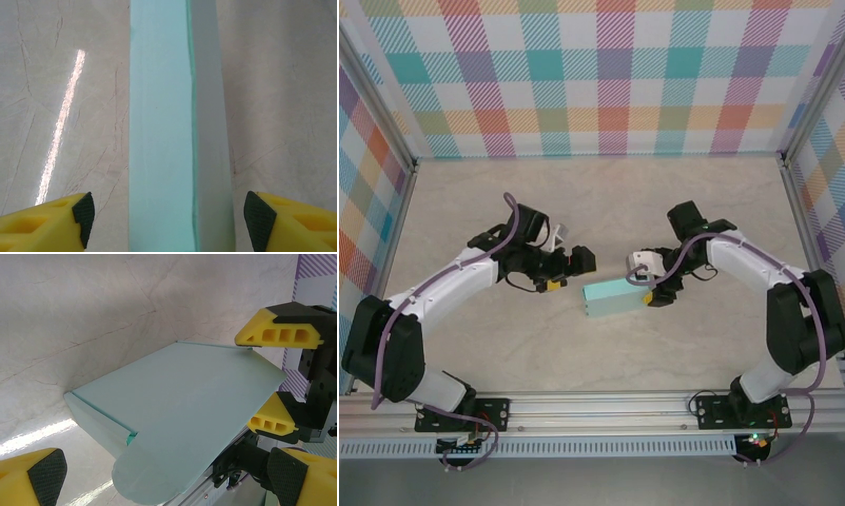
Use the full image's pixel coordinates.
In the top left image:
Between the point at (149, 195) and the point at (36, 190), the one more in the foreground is the point at (149, 195).
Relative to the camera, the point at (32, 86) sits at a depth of 19 cm.
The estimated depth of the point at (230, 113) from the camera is 20 cm.
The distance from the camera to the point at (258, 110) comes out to 20 cm.
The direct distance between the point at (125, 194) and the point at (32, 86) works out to 13 cm.
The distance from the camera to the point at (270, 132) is 20 cm.
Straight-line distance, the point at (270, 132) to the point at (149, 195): 16 cm.
